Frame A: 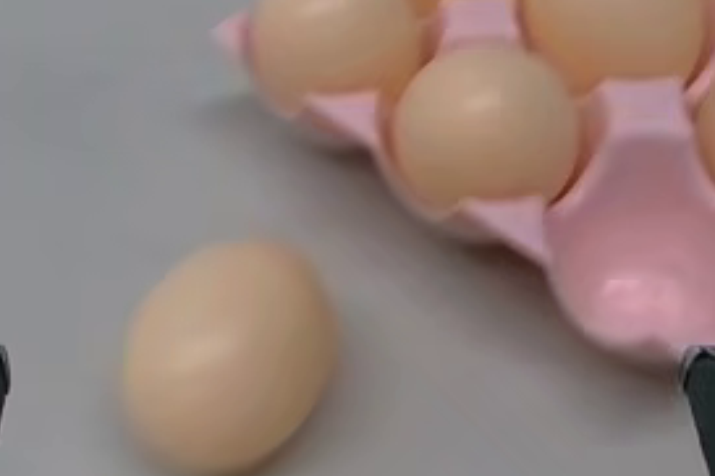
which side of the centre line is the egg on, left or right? left
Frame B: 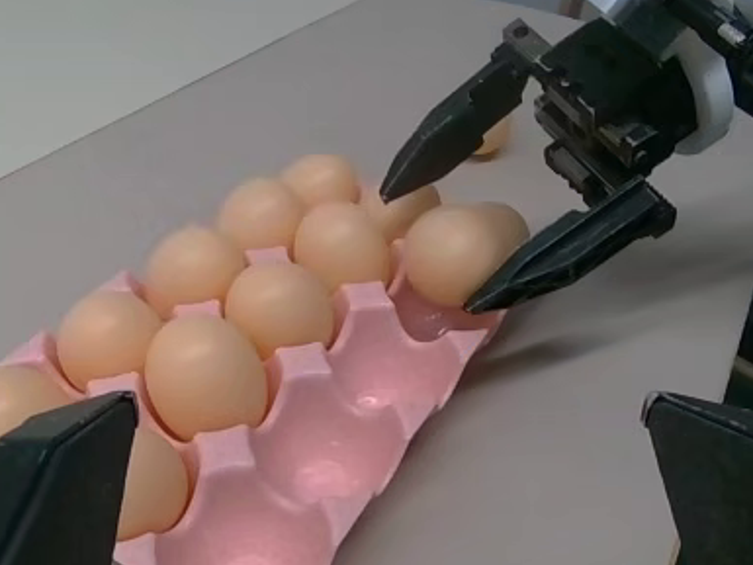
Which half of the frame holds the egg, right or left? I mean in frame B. left
